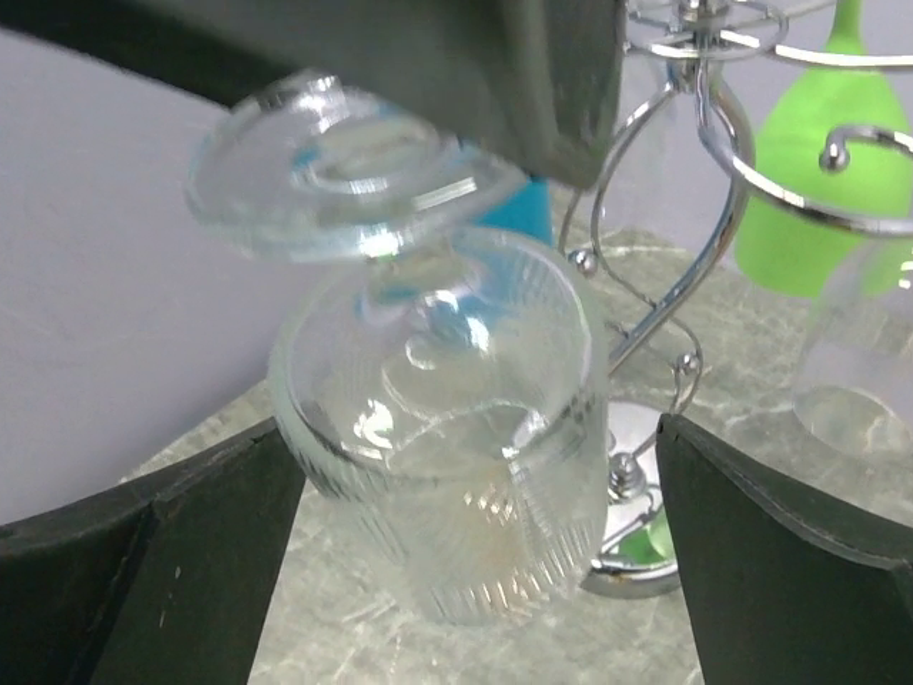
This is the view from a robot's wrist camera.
> The silver rack at x=704, y=42 is on the left or the right of the end effector?
right
> What's the camera's distance to the silver rack at x=704, y=42?
20.4 cm
